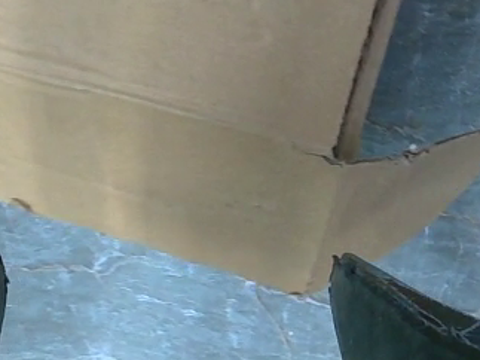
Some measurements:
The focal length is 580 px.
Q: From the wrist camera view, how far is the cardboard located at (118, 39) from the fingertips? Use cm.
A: 6.1 centimeters
